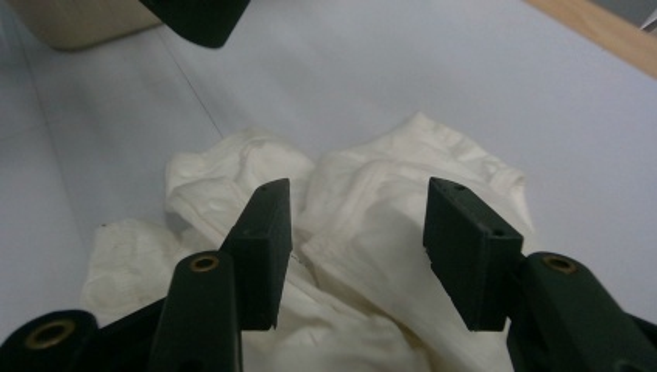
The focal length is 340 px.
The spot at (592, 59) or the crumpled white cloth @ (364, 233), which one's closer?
The crumpled white cloth @ (364, 233)
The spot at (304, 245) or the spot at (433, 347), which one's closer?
The spot at (433, 347)
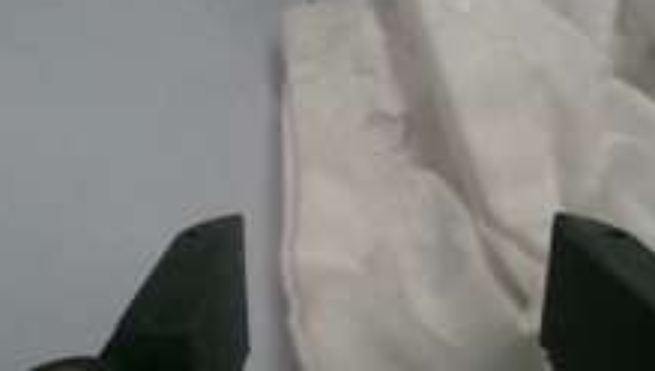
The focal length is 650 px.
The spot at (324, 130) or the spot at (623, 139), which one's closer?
The spot at (623, 139)
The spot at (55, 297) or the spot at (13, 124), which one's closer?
The spot at (55, 297)
